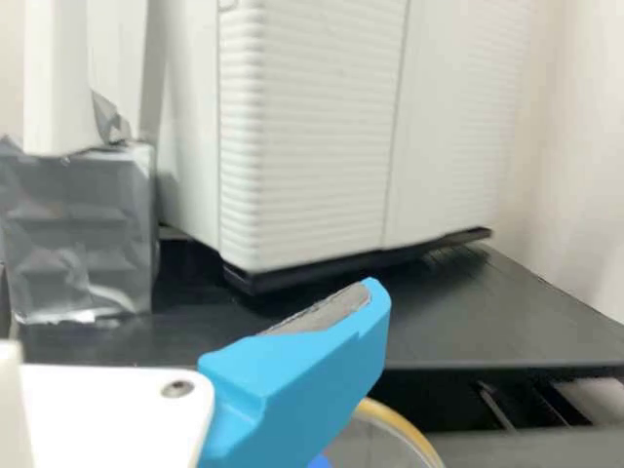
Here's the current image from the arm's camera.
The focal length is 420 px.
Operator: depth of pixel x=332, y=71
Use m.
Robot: 0.278 metres
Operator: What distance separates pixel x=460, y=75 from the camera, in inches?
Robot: 14.0 inches
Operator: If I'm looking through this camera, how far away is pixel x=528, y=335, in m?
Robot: 0.292 metres
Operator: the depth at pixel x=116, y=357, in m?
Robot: 0.256 metres
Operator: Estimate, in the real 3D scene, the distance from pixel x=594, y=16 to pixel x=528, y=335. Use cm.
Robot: 30.6 centimetres
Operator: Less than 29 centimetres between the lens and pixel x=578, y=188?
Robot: nope
